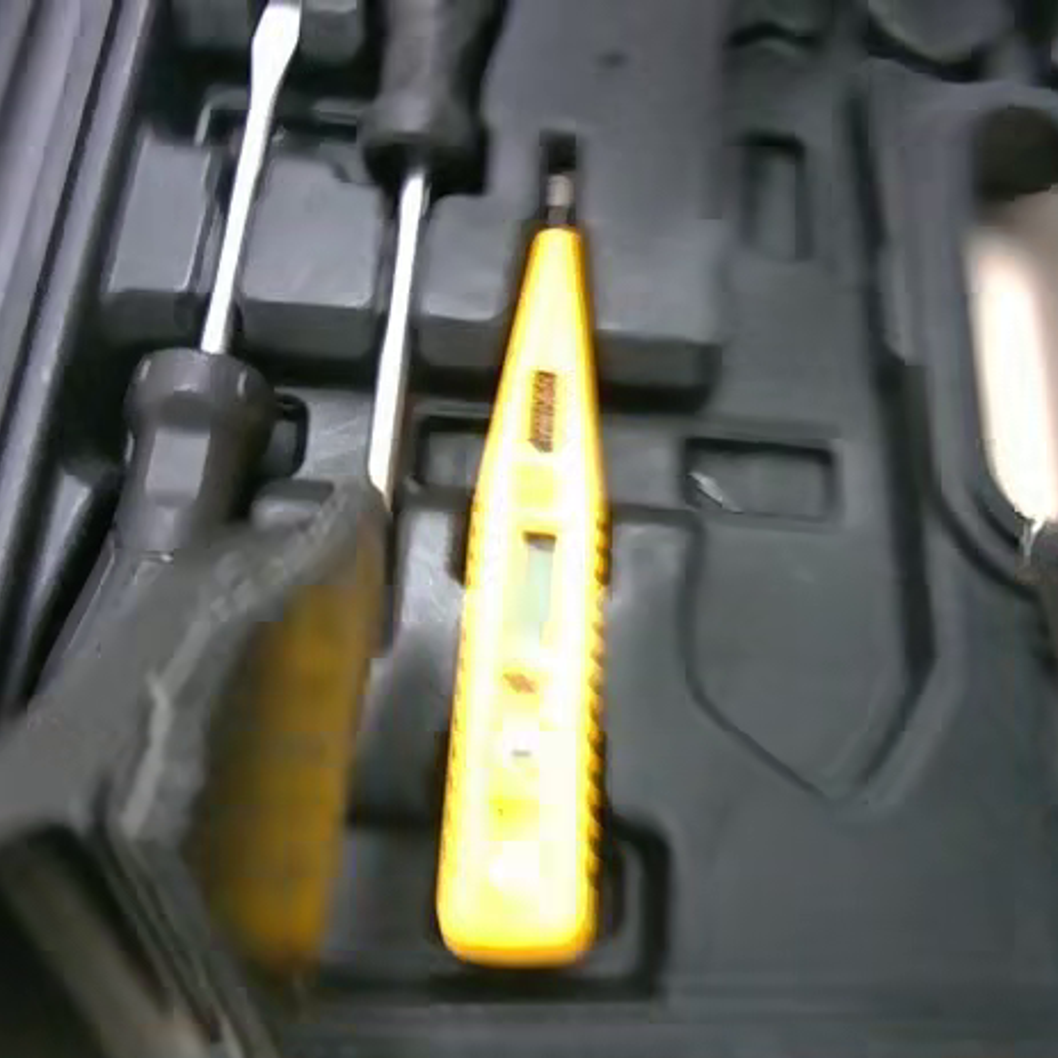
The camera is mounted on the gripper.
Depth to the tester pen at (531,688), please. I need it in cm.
Roughly 12.2 centimetres.
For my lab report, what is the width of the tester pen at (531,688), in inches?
I'd say 0.8 inches.
